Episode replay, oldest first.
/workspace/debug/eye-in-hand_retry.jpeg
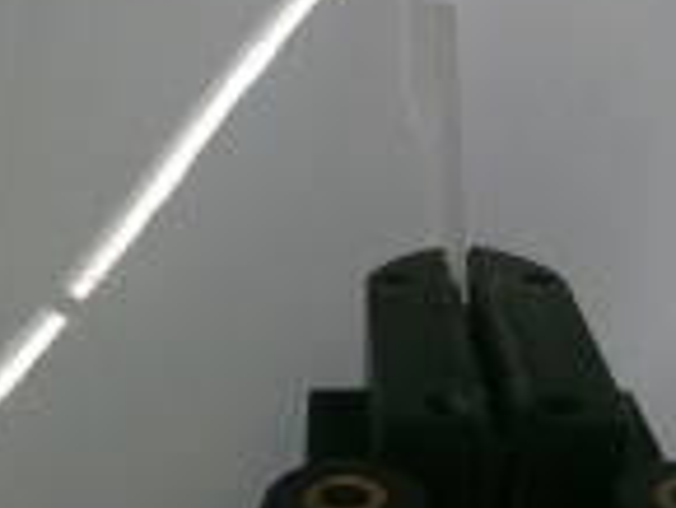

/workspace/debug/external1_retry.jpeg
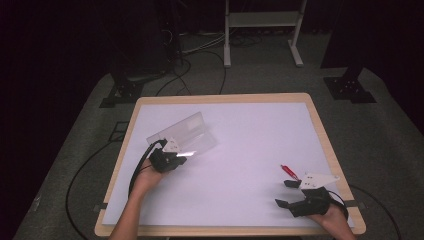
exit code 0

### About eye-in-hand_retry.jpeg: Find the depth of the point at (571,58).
That's 15.6 cm.

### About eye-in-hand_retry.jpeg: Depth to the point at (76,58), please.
Maybe 17.5 cm.

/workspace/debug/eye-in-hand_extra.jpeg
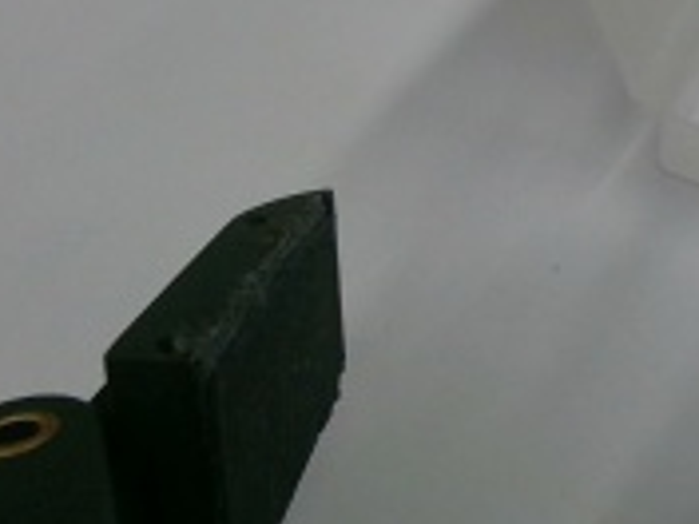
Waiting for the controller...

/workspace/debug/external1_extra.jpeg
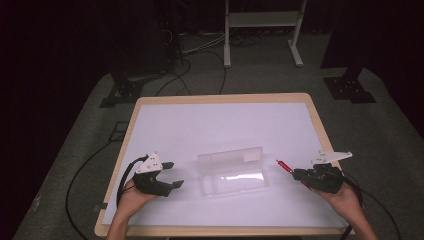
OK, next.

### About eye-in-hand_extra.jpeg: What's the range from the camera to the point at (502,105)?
20.6 cm or so.

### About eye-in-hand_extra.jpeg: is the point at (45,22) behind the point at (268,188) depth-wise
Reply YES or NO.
YES.

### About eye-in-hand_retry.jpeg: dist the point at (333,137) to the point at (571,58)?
The distance is about 3.9 cm.

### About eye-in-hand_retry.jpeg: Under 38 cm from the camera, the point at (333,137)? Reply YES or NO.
YES.

